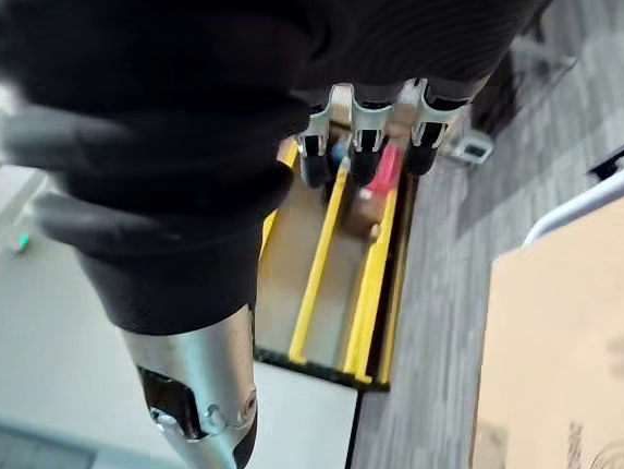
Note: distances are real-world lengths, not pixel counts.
As the crow flies, the point at <224, 295> to the point at <494, 41> is 7 cm.
The point at <223, 447> has a depth from the camera of 12 cm.
distance from the point at <579, 73> to the point at <523, 385> is roughly 129 cm
The camera's distance to the point at <224, 295> comes out to 7 cm.
Seen from the camera, the point at <494, 41> lies at a depth of 7 cm.
